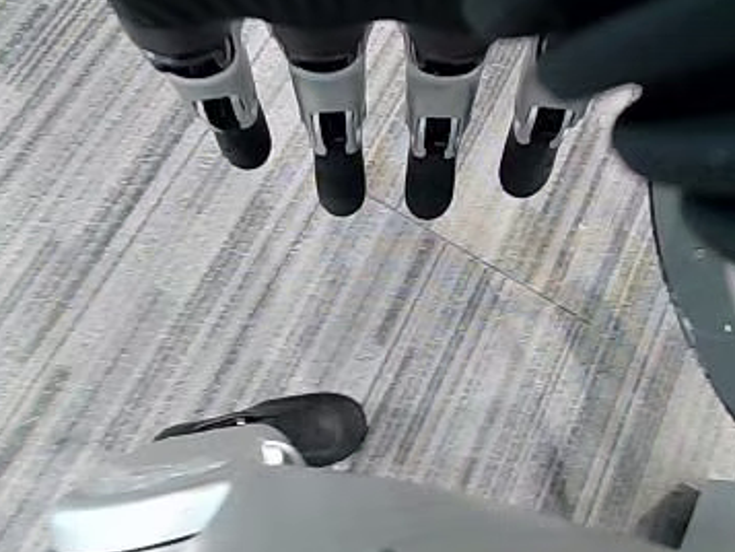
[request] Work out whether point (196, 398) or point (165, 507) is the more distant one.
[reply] point (196, 398)
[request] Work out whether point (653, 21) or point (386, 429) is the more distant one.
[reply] point (386, 429)
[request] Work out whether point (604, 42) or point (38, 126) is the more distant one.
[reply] point (38, 126)
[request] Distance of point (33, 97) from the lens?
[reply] approx. 0.571 meters
